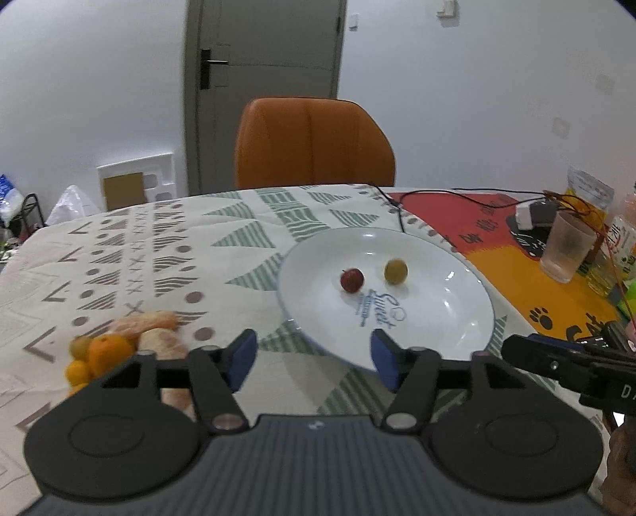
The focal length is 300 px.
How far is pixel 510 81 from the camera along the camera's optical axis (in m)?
0.61

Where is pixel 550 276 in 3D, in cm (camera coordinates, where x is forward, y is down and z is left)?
(37.5, 1.8, -38.7)

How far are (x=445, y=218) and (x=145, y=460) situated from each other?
0.55 meters

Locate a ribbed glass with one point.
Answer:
[567,252]

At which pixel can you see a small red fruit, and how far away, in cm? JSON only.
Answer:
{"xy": [352, 280], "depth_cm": 28.2}

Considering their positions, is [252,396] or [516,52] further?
[516,52]

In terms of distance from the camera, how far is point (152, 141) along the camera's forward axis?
130.6 centimetres

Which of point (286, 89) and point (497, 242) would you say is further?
point (286, 89)

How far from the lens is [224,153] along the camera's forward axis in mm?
1514

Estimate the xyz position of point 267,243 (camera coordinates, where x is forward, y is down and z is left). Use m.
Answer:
(0.357, -0.027, 0.058)

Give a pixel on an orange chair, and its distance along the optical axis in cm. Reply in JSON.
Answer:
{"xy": [313, 143], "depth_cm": 76.7}

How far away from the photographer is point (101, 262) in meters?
0.30

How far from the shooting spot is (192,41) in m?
1.08

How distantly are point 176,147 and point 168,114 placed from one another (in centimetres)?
19.2

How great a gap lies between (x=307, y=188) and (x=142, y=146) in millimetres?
1295

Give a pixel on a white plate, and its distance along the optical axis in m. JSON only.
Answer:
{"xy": [446, 329], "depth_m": 0.257}

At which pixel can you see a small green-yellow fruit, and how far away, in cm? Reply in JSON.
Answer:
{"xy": [396, 271], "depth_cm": 30.1}

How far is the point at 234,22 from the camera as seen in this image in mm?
1102

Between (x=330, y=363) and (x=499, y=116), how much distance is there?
908 millimetres

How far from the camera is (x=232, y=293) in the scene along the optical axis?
28.0 cm

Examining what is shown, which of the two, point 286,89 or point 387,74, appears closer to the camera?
point 387,74

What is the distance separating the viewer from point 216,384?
0.245 feet
